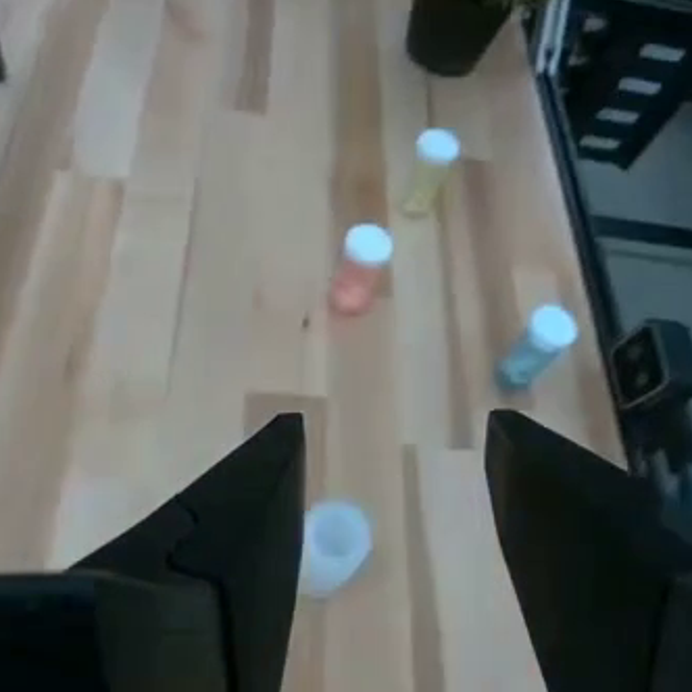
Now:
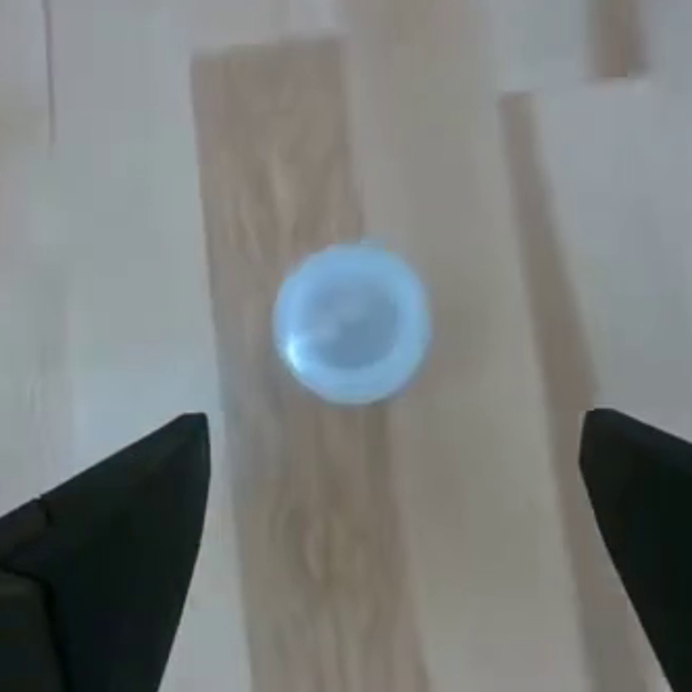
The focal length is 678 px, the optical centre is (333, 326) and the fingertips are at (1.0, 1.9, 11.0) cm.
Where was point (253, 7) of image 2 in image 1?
[284, 373]
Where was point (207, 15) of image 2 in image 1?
[258, 372]
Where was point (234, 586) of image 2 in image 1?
out of view
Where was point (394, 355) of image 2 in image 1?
[351, 556]
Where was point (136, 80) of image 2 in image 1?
[214, 397]
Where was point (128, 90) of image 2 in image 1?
[208, 402]
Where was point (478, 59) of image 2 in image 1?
[393, 422]
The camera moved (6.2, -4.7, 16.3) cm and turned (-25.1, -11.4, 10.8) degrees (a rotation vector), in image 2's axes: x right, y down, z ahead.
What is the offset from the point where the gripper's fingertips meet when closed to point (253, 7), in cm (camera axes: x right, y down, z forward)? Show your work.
Same point in image 1: (284, 373)
Lens distortion: small
Corrected for the turn = (284, 373) rotated by (25.1, 11.4, -10.8) degrees = (403, 60)
Disparity in x = 403 - 253 = 150 px
Pixels from centre = 403 - 333 = 70 px
Depth = (focal length * move right - pixels from centre * move ahead) / disparity = (678 * 6.2 - 70 * 16.3) / 150 = (4203.6 - 1141) / 150 = 3062.6 / 150 = 20.4 cm
Right of the camera = (x - centre x) * depth / focal length = (253 - 333) * 20.4 / 678 = -2.4 cm
Down from the camera = (y - centre y) * depth / focal length = (7 - 326) * 20.4 / 678 = -9.6 cm
Offset = (right, down, depth) - fingertips = (-2.4, -9.6, 20.4) - (1.0, 1.9, 11.0) = (-3.4, -11.5, 9.4) cm
Would closing now pinch that exact spot? no
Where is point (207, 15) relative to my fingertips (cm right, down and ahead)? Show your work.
Same point in image 1: (258, 372)
Lens distortion: small
Corrected for the turn = (258, 372) rotated by (25.1, 11.4, -10.8) degrees = (375, 65)
Disparity in x = 375 - 207 = 168 px
Pixels from centre = 375 - 333 = 42 px
Depth = (focal length * move right - pixels from centre * move ahead) / disparity = (678 * 6.2 - 42 * 16.3) / 168 = (4203.6 - 684.6) / 168 = 3519 / 168 = 20.9 cm
Right of the camera = (x - centre x) * depth / focal length = (207 - 333) * 20.9 / 678 = -3.9 cm
Down from the camera = (y - centre y) * depth / focal length = (15 - 326) * 20.9 / 678 = -9.6 cm
Offset = (right, down, depth) - fingertips = (-3.9, -9.6, 20.9) - (1.0, 1.9, 11.0) = (-4.9, -11.5, 9.9) cm
Would closing now pinch that exact spot? no
